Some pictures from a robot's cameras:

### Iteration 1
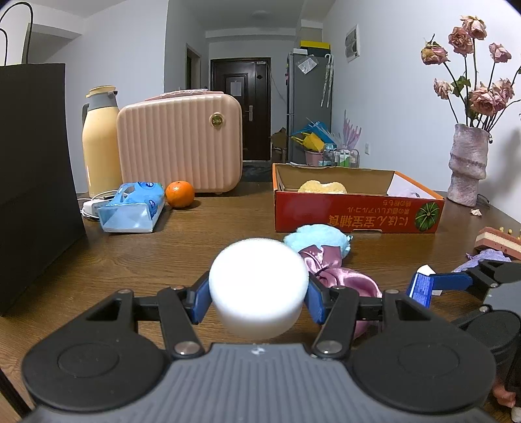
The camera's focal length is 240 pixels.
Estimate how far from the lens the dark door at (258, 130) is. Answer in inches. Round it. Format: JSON {"value_in": 182}
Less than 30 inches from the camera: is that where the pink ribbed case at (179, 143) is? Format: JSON {"value": true}

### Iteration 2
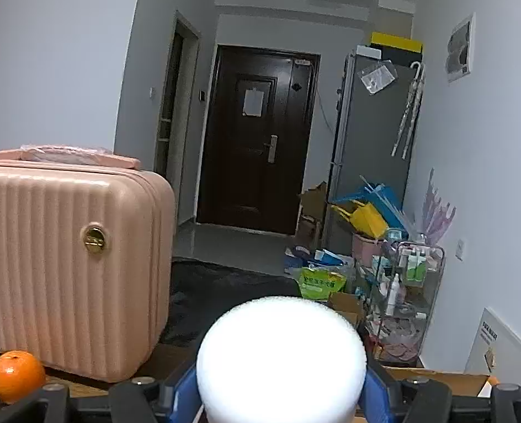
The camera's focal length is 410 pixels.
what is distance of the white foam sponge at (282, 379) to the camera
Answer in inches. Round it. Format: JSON {"value_in": 4}
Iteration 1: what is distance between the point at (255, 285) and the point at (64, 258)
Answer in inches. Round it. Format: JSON {"value_in": 14}
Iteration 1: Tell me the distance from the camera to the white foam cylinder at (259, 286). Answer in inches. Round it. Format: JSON {"value_in": 5}
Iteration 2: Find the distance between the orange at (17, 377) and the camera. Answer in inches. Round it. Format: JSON {"value_in": 13}
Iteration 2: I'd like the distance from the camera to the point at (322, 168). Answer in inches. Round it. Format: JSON {"value_in": 184}
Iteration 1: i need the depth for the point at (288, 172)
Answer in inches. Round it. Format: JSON {"value_in": 23}
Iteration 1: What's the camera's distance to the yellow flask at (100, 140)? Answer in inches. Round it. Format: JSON {"value_in": 20}
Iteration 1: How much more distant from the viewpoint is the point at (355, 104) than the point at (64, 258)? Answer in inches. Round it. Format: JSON {"value_in": 67}
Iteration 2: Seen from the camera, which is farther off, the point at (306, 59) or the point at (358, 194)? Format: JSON {"value": "point at (306, 59)"}
